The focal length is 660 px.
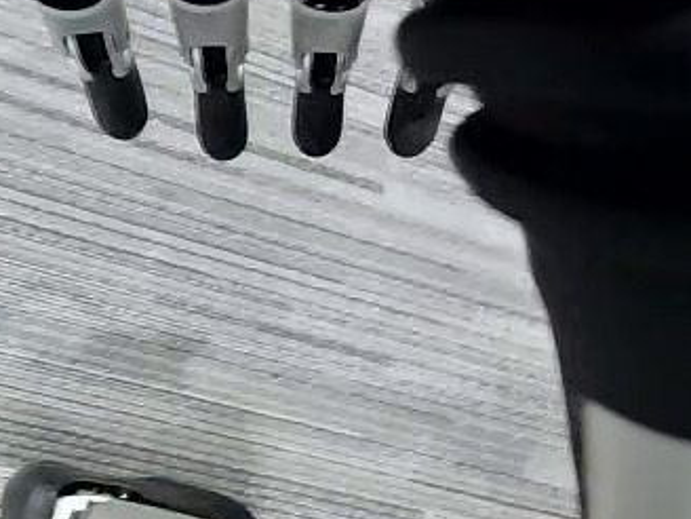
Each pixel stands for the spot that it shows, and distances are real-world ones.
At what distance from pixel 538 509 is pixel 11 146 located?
0.541 meters

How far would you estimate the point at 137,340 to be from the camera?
501 mm

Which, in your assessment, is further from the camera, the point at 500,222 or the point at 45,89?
the point at 500,222

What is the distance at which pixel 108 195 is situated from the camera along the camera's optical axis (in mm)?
527

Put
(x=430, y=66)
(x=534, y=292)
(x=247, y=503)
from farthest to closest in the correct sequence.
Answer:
(x=534, y=292) → (x=247, y=503) → (x=430, y=66)

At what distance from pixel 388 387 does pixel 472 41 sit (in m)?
0.529

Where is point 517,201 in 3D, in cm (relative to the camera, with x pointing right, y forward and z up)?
(1.6, 6.6, 0.6)

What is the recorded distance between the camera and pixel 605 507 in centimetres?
7.9

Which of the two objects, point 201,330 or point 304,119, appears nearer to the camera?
point 304,119

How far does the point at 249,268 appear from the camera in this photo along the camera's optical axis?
0.557 meters

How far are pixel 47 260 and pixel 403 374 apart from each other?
313 mm

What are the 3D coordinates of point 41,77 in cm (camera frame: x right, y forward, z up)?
(-25.8, 53.6, 15.5)

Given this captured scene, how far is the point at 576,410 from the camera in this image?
0.077 metres

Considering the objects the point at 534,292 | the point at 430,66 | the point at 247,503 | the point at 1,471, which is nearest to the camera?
the point at 430,66

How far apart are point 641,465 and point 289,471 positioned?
0.475 m

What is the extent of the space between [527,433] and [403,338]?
0.142m

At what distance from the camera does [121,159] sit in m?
0.542

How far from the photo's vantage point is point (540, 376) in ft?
2.097

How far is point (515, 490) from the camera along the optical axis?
59.2 cm

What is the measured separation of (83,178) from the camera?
52.3cm

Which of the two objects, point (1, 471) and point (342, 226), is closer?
point (1, 471)

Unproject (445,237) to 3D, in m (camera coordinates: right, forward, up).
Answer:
(0.093, 0.648, 0.021)

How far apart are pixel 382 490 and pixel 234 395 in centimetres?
14.5
